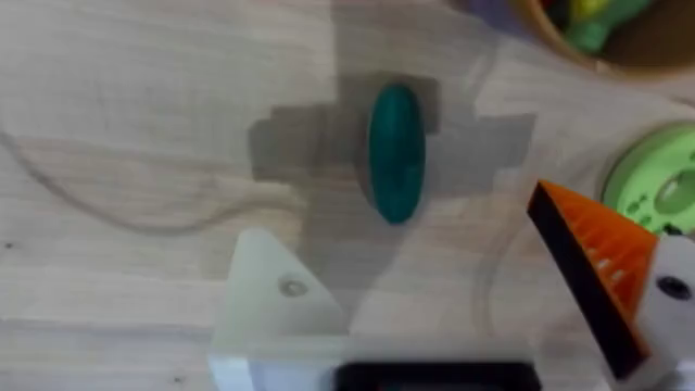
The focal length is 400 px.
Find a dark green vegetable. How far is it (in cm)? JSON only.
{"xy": [395, 152], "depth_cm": 23.0}
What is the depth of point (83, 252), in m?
0.26
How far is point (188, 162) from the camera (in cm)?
24.4
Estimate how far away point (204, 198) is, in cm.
25.4
